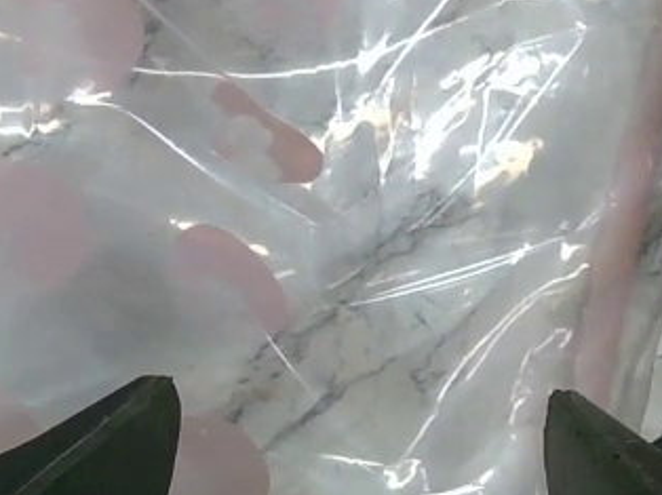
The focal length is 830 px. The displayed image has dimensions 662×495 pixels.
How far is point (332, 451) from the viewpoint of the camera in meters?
0.224

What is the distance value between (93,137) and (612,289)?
0.518 ft

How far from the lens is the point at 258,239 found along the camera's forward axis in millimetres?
205

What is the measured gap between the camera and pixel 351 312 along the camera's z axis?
21.8cm

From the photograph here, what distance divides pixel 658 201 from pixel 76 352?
175mm

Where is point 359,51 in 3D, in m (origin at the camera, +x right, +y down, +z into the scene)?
(0.007, -0.048, 0.205)

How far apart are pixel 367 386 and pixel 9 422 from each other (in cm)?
9.0

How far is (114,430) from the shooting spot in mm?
116

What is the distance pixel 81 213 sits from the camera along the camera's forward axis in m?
0.188

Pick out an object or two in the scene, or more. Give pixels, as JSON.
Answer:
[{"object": "film", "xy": [237, 213]}]

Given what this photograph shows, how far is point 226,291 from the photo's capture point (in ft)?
0.669

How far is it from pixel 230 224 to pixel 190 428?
0.052 metres

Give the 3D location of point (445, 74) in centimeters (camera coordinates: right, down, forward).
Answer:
(3.0, -4.4, 21.6)

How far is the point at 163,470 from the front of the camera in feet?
0.452

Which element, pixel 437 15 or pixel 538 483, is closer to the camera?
pixel 437 15

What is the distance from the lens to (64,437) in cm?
11.3

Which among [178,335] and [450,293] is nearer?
[178,335]

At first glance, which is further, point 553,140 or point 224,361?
point 553,140
